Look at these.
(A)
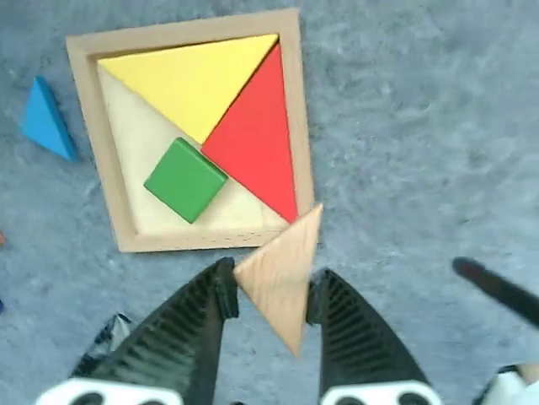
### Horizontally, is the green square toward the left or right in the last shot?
Left

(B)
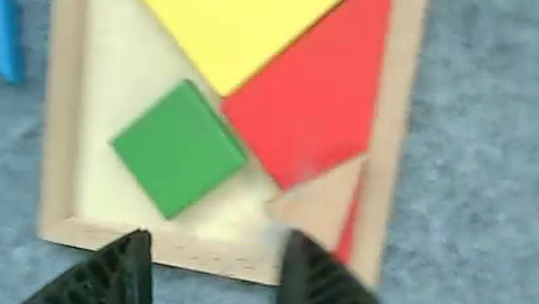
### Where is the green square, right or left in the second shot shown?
Left

